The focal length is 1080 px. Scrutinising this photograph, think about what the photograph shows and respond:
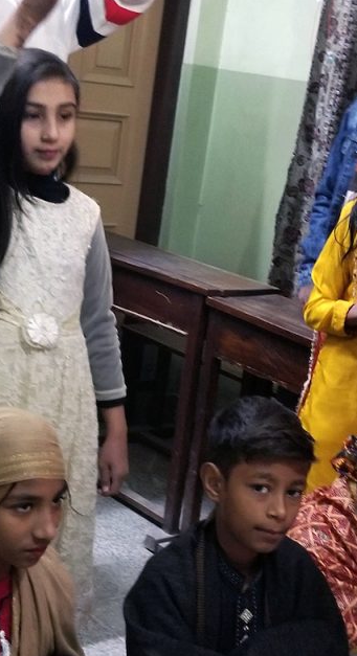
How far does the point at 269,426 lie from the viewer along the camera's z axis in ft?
5.00

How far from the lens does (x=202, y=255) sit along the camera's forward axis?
4.68m

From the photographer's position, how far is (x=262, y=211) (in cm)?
440

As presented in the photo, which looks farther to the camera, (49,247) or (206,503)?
(206,503)

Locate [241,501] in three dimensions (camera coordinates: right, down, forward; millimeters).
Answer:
(86, 238, 1499)

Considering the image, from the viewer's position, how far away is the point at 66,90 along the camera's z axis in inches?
73.4

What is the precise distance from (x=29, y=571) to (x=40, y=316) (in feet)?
1.85

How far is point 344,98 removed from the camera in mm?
3675

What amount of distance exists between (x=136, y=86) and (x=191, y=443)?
193cm

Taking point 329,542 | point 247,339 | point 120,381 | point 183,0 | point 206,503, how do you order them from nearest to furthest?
1. point 329,542
2. point 120,381
3. point 247,339
4. point 206,503
5. point 183,0

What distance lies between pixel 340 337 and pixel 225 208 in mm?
2398

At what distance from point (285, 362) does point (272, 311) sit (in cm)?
18

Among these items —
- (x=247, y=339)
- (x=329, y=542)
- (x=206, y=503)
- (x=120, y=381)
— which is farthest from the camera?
(x=206, y=503)

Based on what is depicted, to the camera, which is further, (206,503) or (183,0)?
(183,0)

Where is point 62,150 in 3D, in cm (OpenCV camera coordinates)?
(-21, -32, 190)

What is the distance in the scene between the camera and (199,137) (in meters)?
4.64

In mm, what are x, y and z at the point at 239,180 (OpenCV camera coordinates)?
(256, -621, 4508)

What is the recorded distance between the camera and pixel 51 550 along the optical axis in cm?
165

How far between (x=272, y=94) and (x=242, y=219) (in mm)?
532

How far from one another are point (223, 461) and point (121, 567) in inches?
58.8

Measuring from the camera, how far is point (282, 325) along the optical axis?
2796 millimetres

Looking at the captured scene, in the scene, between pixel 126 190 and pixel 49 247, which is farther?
pixel 126 190

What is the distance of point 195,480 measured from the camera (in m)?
3.14
